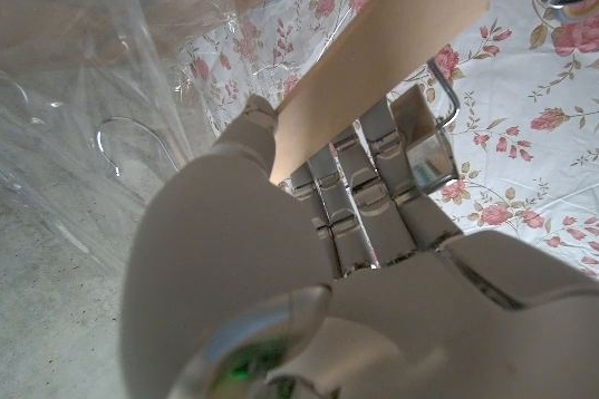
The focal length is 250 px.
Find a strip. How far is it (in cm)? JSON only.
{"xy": [373, 55], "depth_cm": 10.2}
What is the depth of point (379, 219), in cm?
11.5
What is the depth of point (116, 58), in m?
0.724
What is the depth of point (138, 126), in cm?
90.2
